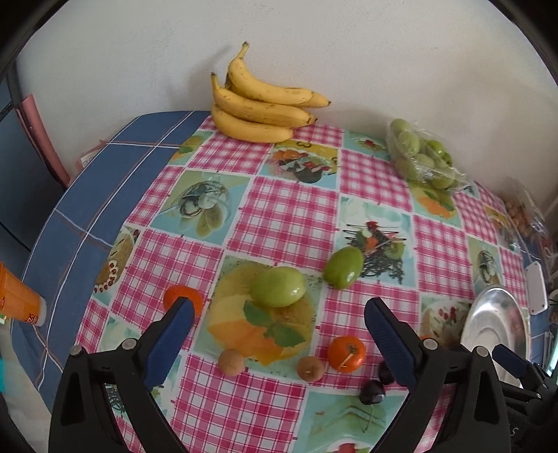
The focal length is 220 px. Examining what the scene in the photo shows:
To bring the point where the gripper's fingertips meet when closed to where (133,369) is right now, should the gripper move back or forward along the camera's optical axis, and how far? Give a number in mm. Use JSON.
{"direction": "back", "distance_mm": 79}

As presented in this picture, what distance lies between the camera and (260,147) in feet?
1.15

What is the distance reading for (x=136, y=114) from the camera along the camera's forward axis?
45.1cm

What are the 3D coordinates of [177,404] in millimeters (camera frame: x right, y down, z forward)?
(-103, 170, 153)

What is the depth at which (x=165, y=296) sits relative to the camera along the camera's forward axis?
0.18 meters

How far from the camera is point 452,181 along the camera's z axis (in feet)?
0.94

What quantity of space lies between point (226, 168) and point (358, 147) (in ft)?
0.82

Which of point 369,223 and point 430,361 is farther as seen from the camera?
point 369,223

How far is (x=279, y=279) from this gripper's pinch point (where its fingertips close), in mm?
65

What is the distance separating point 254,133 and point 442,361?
0.38m

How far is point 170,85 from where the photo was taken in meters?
0.38

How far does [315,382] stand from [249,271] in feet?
0.46

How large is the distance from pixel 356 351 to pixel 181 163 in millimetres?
368

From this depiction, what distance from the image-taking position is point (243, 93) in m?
0.31

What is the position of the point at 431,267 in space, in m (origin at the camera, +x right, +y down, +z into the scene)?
(0.215, 0.038, 0.242)

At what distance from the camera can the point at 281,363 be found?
186 mm

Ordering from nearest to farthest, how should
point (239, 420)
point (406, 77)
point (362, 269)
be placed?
point (239, 420) → point (362, 269) → point (406, 77)

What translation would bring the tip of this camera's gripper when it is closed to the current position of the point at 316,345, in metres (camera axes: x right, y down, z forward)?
(0.039, 0.072, 0.066)

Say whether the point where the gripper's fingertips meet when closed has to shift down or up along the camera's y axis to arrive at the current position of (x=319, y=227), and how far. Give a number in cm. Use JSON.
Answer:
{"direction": "up", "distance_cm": 5.0}

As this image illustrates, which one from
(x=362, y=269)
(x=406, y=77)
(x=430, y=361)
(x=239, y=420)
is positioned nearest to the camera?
(x=430, y=361)

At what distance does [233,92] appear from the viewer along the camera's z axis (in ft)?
1.03

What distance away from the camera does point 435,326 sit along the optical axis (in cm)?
20.0

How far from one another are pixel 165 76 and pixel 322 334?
616mm

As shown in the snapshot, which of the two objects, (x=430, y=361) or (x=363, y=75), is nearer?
(x=430, y=361)

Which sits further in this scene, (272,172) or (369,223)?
(272,172)

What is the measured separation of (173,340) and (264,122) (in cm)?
35.6

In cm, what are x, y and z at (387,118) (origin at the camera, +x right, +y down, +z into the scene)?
(22.8, -25.1, 34.9)
